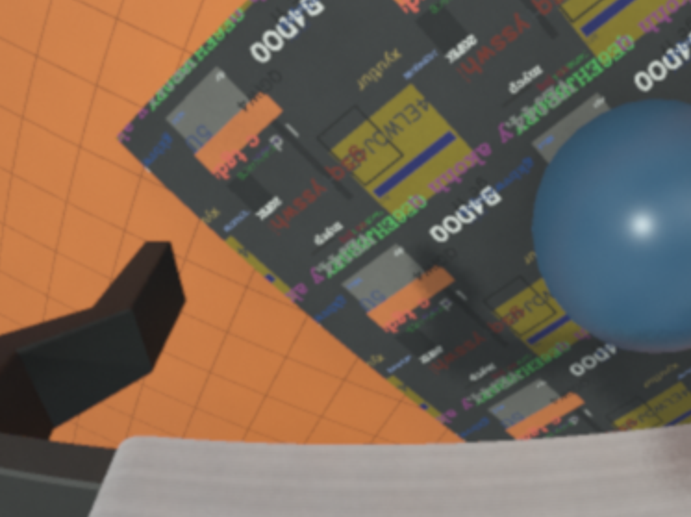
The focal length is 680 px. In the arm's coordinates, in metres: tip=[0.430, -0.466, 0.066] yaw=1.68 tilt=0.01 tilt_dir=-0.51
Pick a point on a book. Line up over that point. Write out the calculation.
Book: at (452, 123)
Spot straight below the gripper: (483, 118)
Error right in the picture ≈ -0.007 m
Error up in the picture ≈ -0.001 m
Picture right, in the arm's axes = (cos(yaw), sin(yaw)) = (cos(1.68), sin(1.68)) = (-0.109, 0.994)
Picture up, in the arm's axes = (-sin(yaw), cos(yaw)) = (-0.994, -0.109)
Move = error right * picture right + error up * picture up = -0.007 * (-0.109, 0.994) + (-0.001) * (-0.994, -0.109) = (0.002, -0.007) m
New position = tip + move = (0.430, -0.466) + (0.002, -0.007) = (0.432, -0.473) m
Distance to move = sqrt(0.002^2 + (-0.007)^2) = 0.007 m
Lined up to begin with (within 0.02 m)? 0.007 < 0.02, so yes
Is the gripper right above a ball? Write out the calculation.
Ball: at (656, 226)
Spot straight below the gripper: (483, 118)
Error right in the picture ≈ 0.027 m
Error up in the picture ≈ -0.002 m
Picture right, in the arm's axes = (cos(yaw), sin(yaw)) = (cos(1.68), sin(1.68)) = (-0.109, 0.994)
Picture up, in the arm's axes = (-sin(yaw), cos(yaw)) = (-0.994, -0.109)
Move = error right * picture right + error up * picture up = 0.027 * (-0.109, 0.994) + (-0.002) * (-0.994, -0.109) = (-0.001, 0.027) m
New position = tip + move = (0.430, -0.466) + (-0.001, 0.027) = (0.429, -0.439) m
Distance to move = sqrt((-0.001)^2 + 0.027^2) = 0.027 m
Lined up (within 0.02 m)? 0.027 >= 0.02, so no
